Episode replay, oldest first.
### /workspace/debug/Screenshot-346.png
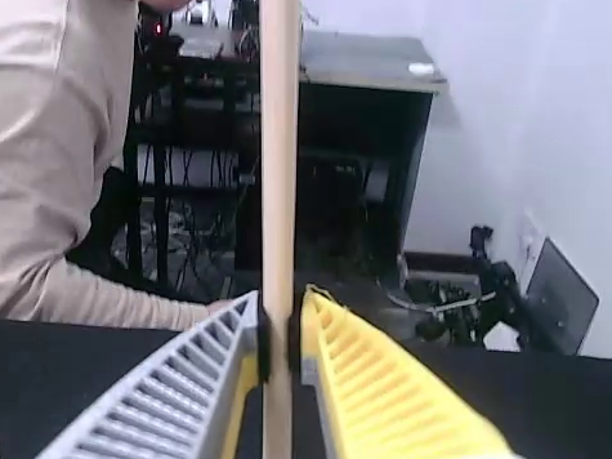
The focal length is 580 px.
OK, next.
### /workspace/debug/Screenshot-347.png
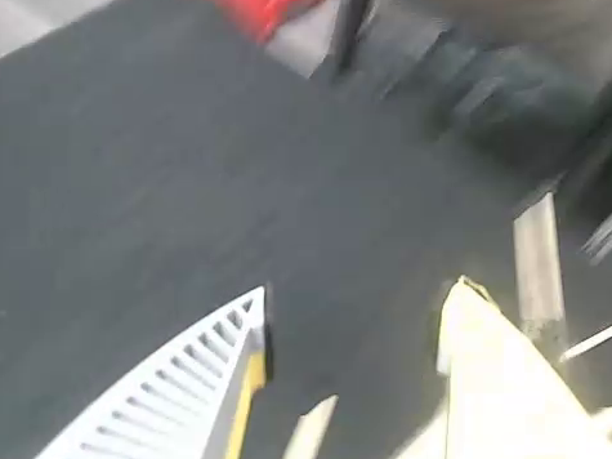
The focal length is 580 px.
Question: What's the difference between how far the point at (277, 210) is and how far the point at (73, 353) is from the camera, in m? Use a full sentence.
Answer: The point at (277, 210) is more remote from the camera than the point at (73, 353) by 0.09 m.

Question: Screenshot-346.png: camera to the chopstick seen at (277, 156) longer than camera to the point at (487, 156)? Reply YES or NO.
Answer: NO

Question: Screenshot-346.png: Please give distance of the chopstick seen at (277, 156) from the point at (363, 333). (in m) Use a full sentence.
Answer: The direct distance between the chopstick seen at (277, 156) and the point at (363, 333) works out to 0.04 m.

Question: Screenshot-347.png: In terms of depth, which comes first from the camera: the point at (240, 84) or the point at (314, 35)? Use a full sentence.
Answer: The nearer to the camera, of the point at (240, 84) and the point at (314, 35), is the point at (240, 84).

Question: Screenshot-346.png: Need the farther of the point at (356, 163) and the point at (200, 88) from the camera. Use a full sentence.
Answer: Of the point at (356, 163) and the point at (200, 88), the camera is farther from the point at (356, 163).

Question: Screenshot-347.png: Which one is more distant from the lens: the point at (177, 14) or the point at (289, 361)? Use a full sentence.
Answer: When the point at (177, 14) and the point at (289, 361) are compared by camera distance, the farther is the point at (177, 14).

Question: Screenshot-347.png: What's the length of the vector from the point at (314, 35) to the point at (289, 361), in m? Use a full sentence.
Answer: From the point at (314, 35) to the point at (289, 361) it is 1.37 m.

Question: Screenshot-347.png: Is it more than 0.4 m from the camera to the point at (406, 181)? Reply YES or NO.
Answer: YES

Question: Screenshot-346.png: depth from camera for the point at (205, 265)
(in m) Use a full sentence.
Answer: Measured from the camera, the point at (205, 265) is 1.76 m away.

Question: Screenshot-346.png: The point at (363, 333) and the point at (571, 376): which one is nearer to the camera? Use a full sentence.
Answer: Between the point at (363, 333) and the point at (571, 376), the lens is nearest to the point at (363, 333).

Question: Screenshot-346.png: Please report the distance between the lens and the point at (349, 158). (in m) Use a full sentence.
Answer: Relative to the camera, the point at (349, 158) sits at a depth of 1.85 m.

